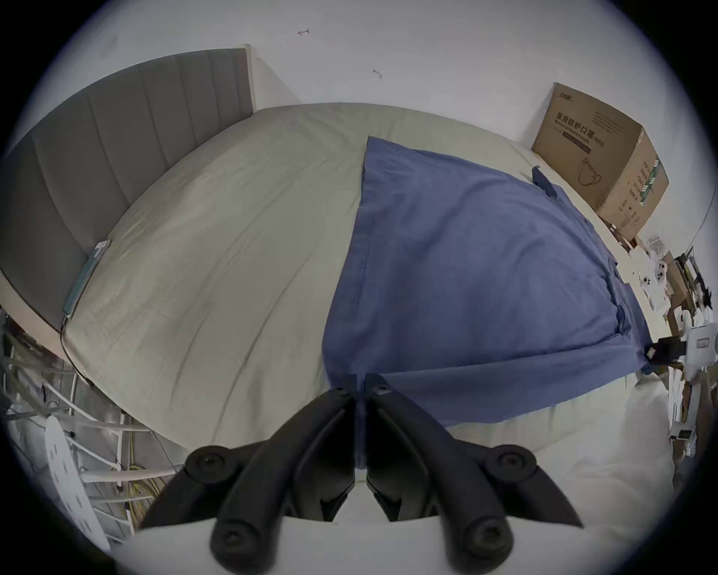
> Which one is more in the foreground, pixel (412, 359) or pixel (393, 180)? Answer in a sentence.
Pixel (412, 359) is closer.
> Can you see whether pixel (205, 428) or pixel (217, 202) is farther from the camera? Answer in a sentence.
Pixel (217, 202) is more distant.
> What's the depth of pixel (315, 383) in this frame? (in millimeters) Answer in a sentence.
Pixel (315, 383) sits about 135 mm away.
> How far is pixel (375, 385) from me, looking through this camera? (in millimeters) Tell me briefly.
Around 93 mm.
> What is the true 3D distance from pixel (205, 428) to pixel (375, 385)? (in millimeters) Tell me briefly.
132 mm
